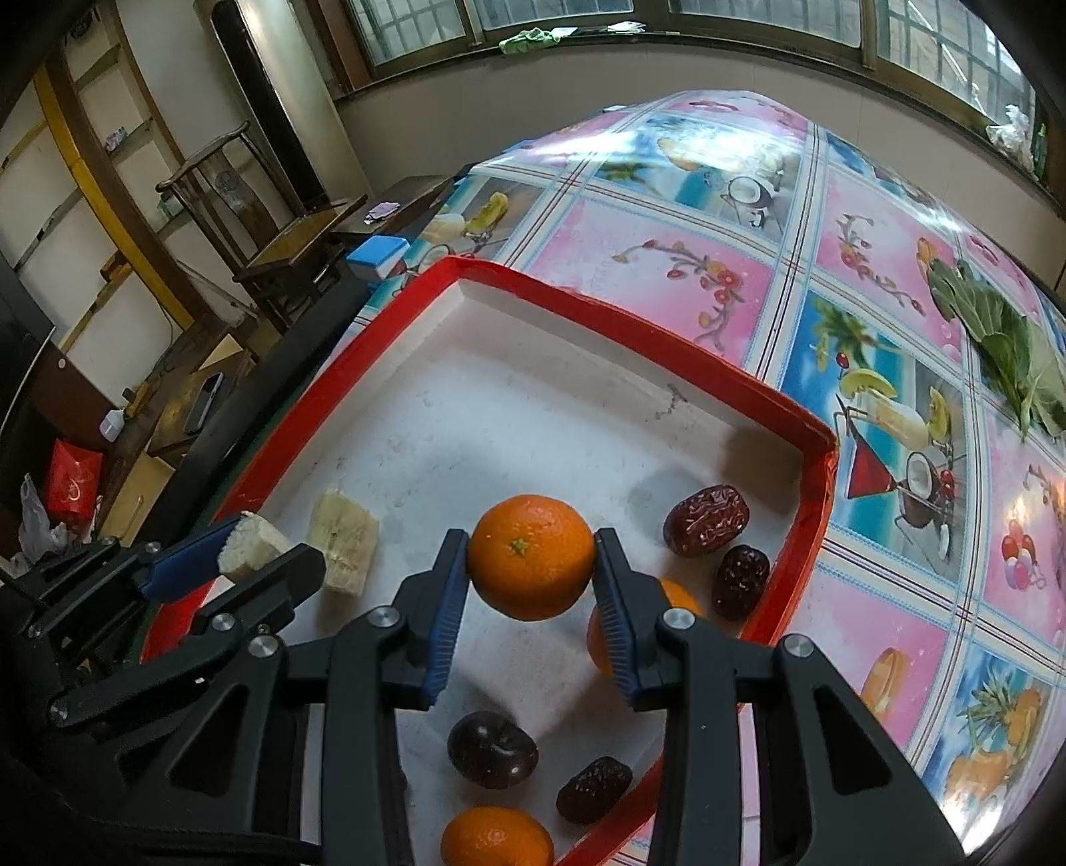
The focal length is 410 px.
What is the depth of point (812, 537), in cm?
10.4
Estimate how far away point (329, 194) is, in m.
1.288
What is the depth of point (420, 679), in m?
0.063
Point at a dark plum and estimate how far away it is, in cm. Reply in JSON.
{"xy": [491, 749], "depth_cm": 9.4}
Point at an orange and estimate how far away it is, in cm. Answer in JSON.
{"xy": [531, 556], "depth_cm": 9.7}
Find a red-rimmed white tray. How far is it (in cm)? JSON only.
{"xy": [663, 338], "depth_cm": 14.7}
